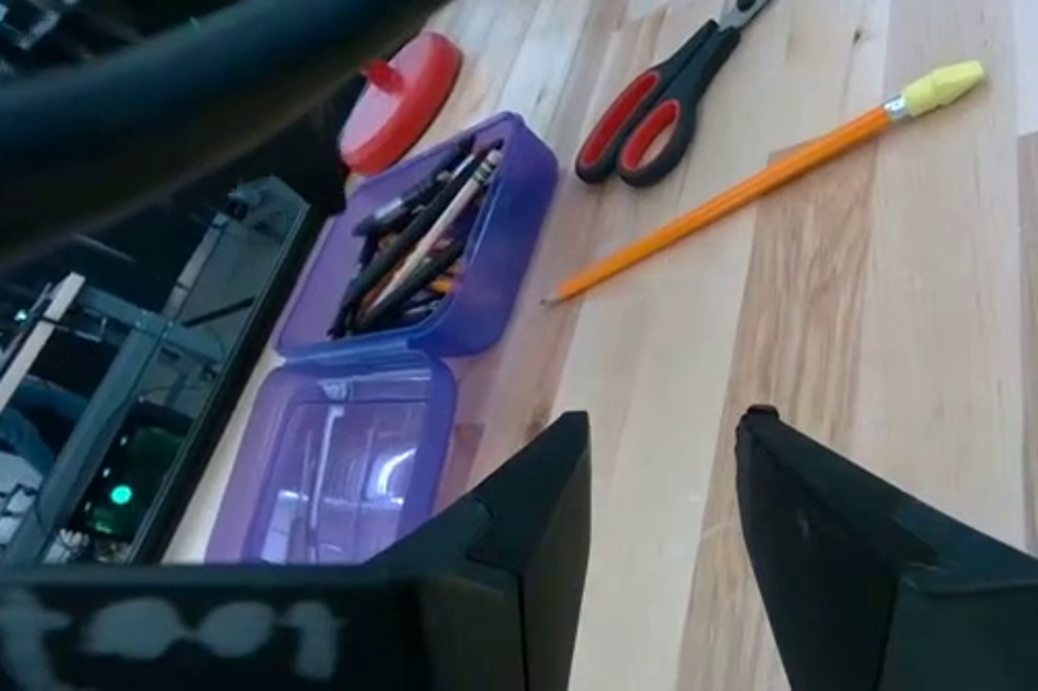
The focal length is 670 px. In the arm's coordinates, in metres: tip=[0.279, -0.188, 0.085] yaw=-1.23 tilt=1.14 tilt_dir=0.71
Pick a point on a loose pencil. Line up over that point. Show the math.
Loose pencil: at (738, 191)
Spot straight below the gripper: (887, 585)
Offset right in the picture ≈ -0.018 m
Offset up in the picture ≈ 0.155 m
Picture right, in the arm's axes = (cos(yaw), sin(yaw)) = (cos(-1.23), sin(-1.23)) = (0.334, -0.942)
Picture up, in the arm's axes = (-sin(yaw), cos(yaw)) = (0.942, 0.334)
Move = offset right × picture right + offset up × picture up = -0.018 × (0.334, -0.942) + 0.155 × (0.942, 0.334) = (0.140, 0.069) m
Target = tip + move = (0.279, -0.188) + (0.140, 0.069) = (0.419, -0.119) m
Distance to move = √(0.140² + 0.069²) = 0.156 m
Lined up before the move (within 0.02 m)? 0.156 ≥ 0.02, so no
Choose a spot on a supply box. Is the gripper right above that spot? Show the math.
Supply box: at (362, 432)
Spot straight below the gripper: (887, 585)
Offset right in the picture ≈ -0.265 m
Offset up in the picture ≈ 0.131 m
Picture right, in the arm's axes = (cos(yaw), sin(yaw)) = (cos(-1.23), sin(-1.23)) = (0.334, -0.942)
Picture up, in the arm's axes = (-sin(yaw), cos(yaw)) = (0.942, 0.334)
Move = offset right × picture right + offset up × picture up = -0.265 × (0.334, -0.942) + 0.131 × (0.942, 0.334) = (0.035, 0.293) m
Target = tip + move = (0.279, -0.188) + (0.035, 0.293) = (0.314, 0.105) m
Distance to move = √(0.035² + 0.293²) = 0.295 m
Lined up (within 0.02 m)? 0.295 ≥ 0.02, so no
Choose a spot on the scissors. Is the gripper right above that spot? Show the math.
Scissors: at (652, 121)
Spot straight below the gripper: (887, 585)
Offset right in the picture ≈ -0.053 m
Offset up in the picture ≈ 0.228 m
Picture right, in the arm's axes = (cos(yaw), sin(yaw)) = (cos(-1.23), sin(-1.23)) = (0.334, -0.942)
Picture up, in the arm's axes = (-sin(yaw), cos(yaw)) = (0.942, 0.334)
Move = offset right × picture right + offset up × picture up = -0.053 × (0.334, -0.942) + 0.228 × (0.942, 0.334) = (0.197, 0.126) m
Target = tip + move = (0.279, -0.188) + (0.197, 0.126) = (0.476, -0.062) m
Distance to move = √(0.197² + 0.126²) = 0.234 m
Lined up (within 0.02 m)? 0.234 ≥ 0.02, so no
